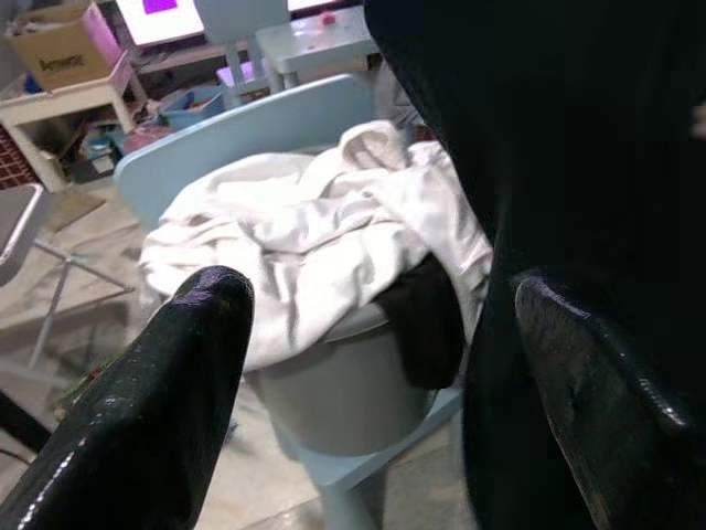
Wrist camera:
Camera distance of point column 580, row 433 (cm)? Just the number.
7.5
In this picture, how far from the camera is point column 232, row 273 (cm)? Just the number.
9.3
Tell me the distance from the viewpoint to point column 613, row 404. [cm] Just the number.
6.6
How far is point column 626, row 356 from where the picture was taken (cm)? Just the number.
6.5
